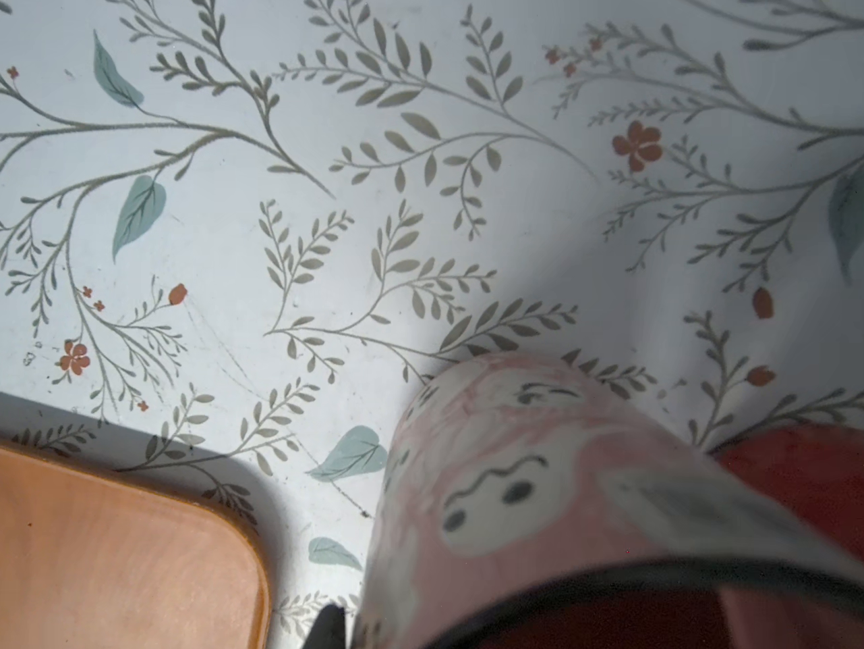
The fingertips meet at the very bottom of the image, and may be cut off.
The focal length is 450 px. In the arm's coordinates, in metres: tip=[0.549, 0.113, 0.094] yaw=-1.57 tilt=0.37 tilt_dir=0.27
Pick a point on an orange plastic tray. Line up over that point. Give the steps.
Orange plastic tray: pixel (15, 614)
Where the gripper would land: (403, 486)
Offset right in the image ≈ -0.168 m
Offset up in the image ≈ -0.060 m
Image right, in the arm's axes = (cos(yaw), sin(yaw)) = (cos(-1.57), sin(-1.57)) = (0.001, -1.000)
Image up, in the arm's axes = (-sin(yaw), cos(yaw)) = (1.000, 0.001)
Move = offset right · image right + offset up · image up = -0.168 · (0.001, -1.000) + (-0.060) · (1.000, 0.001) = (-0.060, 0.168) m
New position = tip + move = (0.549, 0.113) + (-0.060, 0.168) = (0.489, 0.281) m
Distance to move = √((-0.060)² + 0.168²) = 0.178 m
Lined up before moving (within 0.02 m)? 0.178 ≥ 0.02, so no
